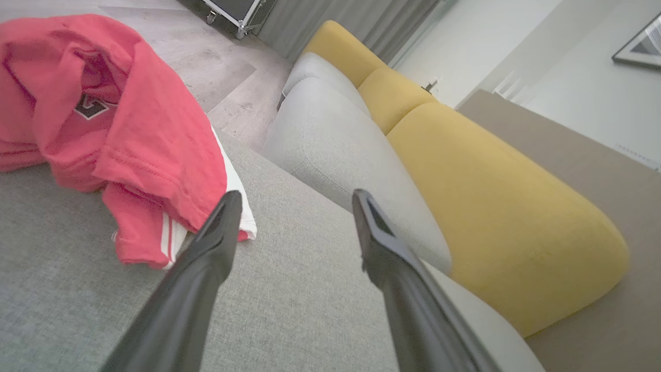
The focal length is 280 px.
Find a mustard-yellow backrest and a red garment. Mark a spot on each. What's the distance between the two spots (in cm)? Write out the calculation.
Mustard-yellow backrest: at (540, 252), depth ~ 67.1 cm
Red garment: at (52, 89), depth ~ 13.8 cm
Gap in the image plane ~ 75.6 cm
Depth gap = 67.1 - 13.8 = 53.3 cm
Total distance = sqrt(gap in the image plane**2 + depth gap**2) = sqrt(75.6**2 + 53.3**2) = 92.5 cm
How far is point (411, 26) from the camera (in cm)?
314.3
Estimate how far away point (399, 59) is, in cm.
308.7
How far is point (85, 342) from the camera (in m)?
0.142
